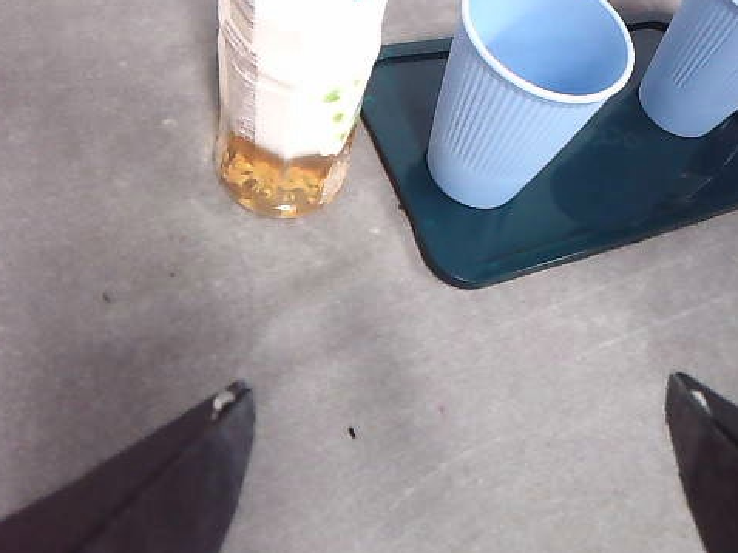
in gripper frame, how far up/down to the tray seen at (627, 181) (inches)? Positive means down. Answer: 2.0
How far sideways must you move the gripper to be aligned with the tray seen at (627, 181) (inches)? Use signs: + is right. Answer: 3.9
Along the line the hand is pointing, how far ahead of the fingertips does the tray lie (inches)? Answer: 12.2
